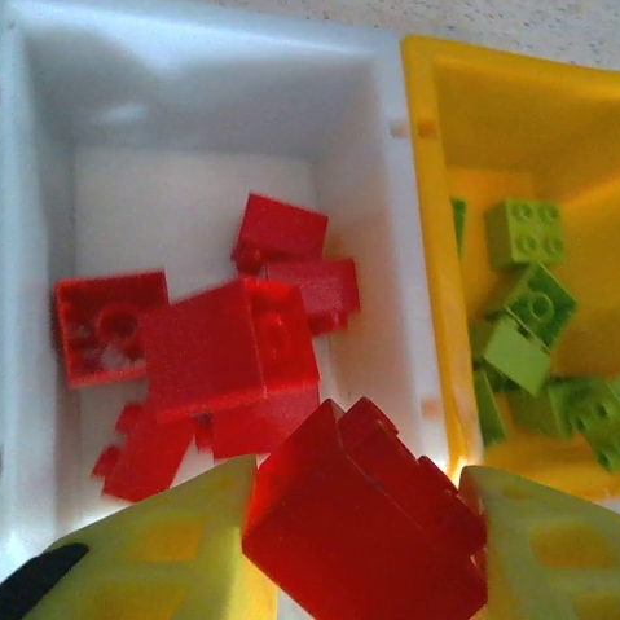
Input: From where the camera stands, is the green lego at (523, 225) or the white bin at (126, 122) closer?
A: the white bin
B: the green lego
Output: A: the white bin
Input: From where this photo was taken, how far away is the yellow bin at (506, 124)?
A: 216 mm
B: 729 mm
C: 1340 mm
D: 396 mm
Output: A: 216 mm
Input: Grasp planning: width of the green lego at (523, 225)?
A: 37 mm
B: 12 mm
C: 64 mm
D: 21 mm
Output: A: 37 mm
